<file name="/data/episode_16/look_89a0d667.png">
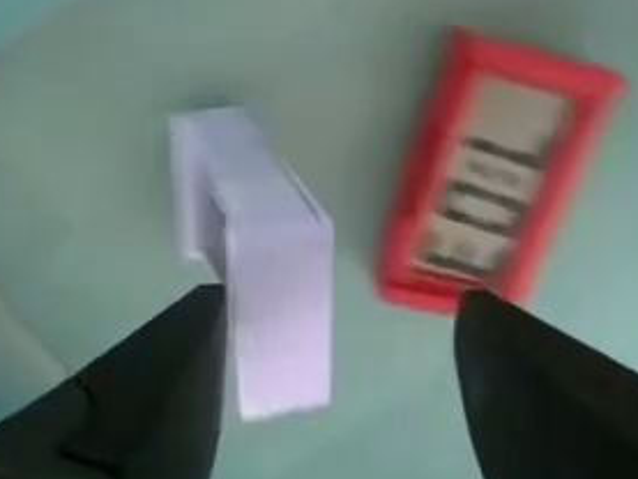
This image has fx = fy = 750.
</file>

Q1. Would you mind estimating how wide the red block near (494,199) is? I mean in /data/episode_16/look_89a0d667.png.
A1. Roughly 38 mm

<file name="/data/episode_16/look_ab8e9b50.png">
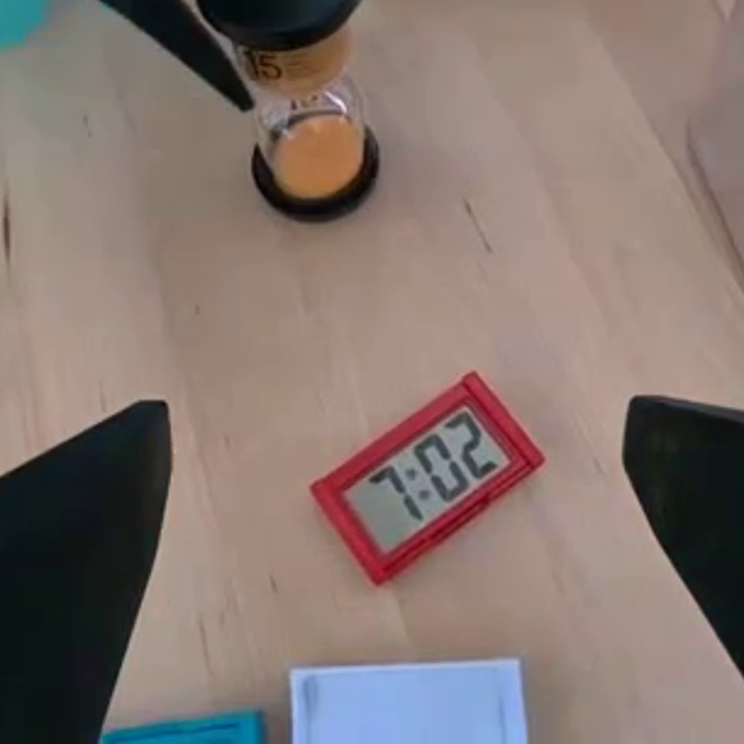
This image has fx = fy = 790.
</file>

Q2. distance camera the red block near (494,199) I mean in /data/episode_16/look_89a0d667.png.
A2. Roughly 166 mm

